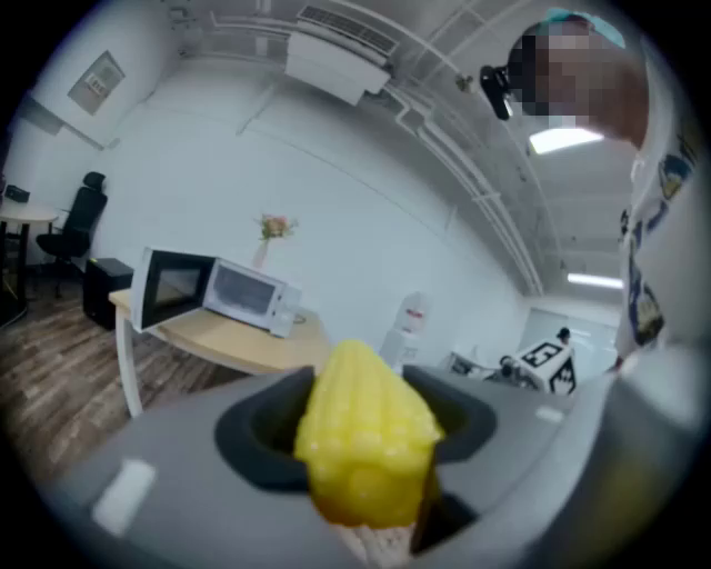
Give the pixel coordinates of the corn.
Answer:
(366, 437)

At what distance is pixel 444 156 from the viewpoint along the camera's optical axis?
1.413 meters

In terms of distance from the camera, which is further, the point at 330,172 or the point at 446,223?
the point at 446,223

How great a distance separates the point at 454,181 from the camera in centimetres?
206.4

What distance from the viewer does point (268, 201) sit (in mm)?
1259

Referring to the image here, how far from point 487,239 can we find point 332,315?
9.405 feet

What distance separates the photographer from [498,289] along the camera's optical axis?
8.904ft

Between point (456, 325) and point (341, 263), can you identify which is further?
point (456, 325)

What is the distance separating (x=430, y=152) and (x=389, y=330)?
95.59 inches

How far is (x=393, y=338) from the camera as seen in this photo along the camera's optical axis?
5.555 ft

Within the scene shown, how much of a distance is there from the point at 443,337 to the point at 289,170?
8.963 ft

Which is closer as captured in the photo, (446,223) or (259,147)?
(259,147)

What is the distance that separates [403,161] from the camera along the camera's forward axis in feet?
5.663

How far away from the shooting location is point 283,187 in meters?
1.296

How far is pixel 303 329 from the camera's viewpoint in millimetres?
961

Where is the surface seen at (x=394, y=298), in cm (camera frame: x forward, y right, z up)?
(180.8, 41.2, -15.8)

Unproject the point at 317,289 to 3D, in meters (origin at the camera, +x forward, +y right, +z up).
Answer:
(1.485, -0.363, -0.049)

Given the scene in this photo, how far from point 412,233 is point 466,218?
3.797ft
